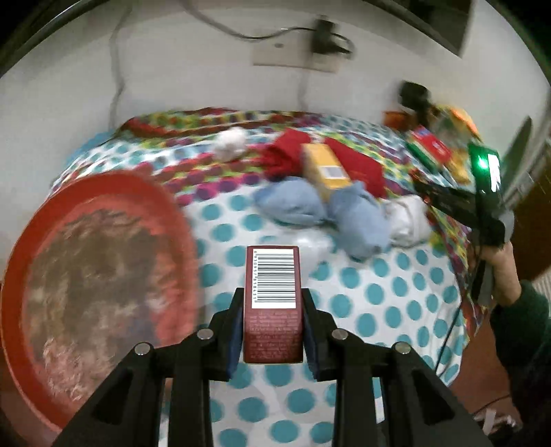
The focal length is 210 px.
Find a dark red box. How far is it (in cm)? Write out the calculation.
Pixel: (273, 320)
Edge pixels: (244, 304), (302, 305)
Size in pixels = sqrt((302 - 244)^2 + (305 - 304)^2) = 58 px
Actual size: about 2.9 cm
Depth = focal length * actual size / size in pixels = 210 * 2.9 / 58 = 10.5 cm
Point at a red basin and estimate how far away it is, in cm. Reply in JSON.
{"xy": [93, 275], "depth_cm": 17.3}
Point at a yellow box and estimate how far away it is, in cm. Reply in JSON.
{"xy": [327, 169], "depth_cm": 22.5}
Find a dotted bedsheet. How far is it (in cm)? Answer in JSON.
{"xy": [379, 303], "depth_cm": 19.5}
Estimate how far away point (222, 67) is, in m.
0.29
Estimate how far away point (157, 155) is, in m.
0.28
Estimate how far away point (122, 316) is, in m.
0.16
